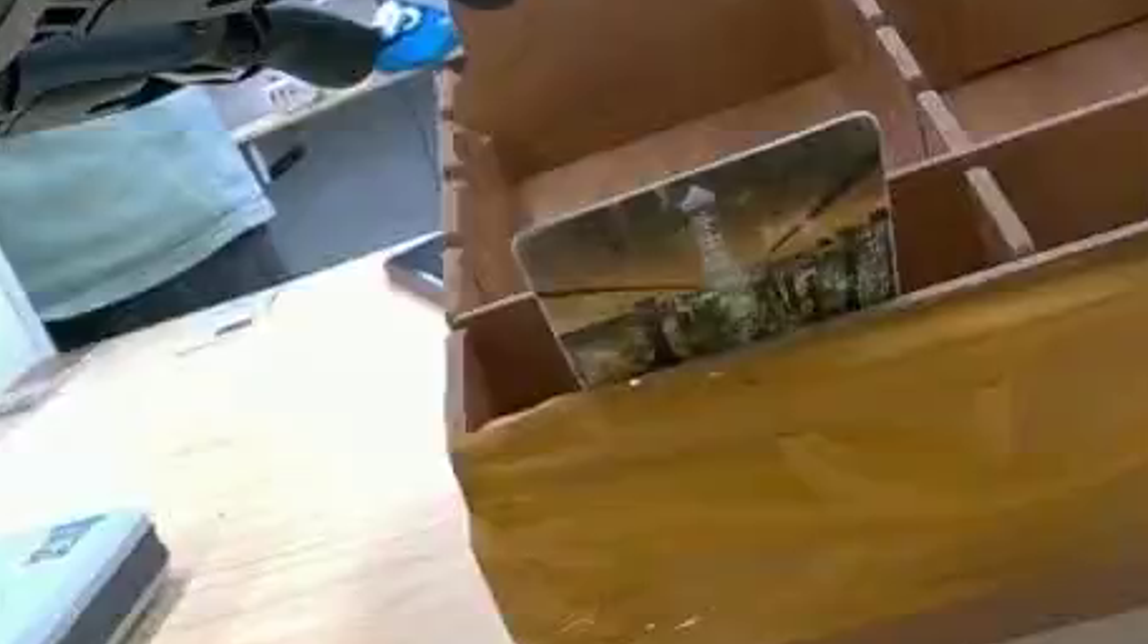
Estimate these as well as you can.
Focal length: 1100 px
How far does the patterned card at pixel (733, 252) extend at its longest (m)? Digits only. 0.05
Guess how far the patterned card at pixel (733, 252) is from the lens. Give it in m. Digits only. 0.16
